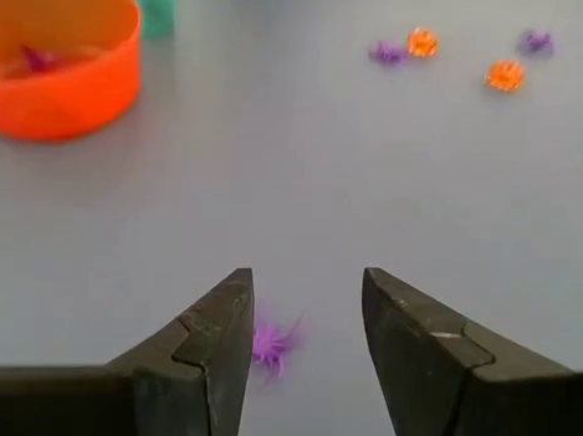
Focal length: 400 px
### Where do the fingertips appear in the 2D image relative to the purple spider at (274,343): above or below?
Above

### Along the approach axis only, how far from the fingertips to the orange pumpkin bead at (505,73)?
~210 millimetres

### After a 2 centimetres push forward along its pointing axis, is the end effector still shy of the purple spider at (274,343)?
Yes

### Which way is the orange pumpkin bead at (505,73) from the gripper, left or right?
Right

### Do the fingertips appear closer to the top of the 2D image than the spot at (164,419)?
Yes

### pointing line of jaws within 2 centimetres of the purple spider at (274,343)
No

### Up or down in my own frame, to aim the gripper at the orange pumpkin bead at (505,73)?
Up

